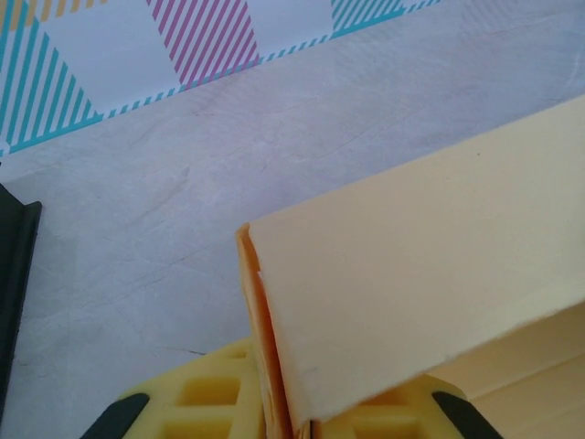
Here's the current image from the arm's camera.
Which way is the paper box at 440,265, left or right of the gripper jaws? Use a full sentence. Aligning the TCP with the paper box at 440,265 requires a shift to the right.
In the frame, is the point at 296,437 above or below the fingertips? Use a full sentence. The point at 296,437 appears below the fingertips in the frame.
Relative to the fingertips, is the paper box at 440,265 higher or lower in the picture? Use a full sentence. The paper box at 440,265 is higher in the picture.
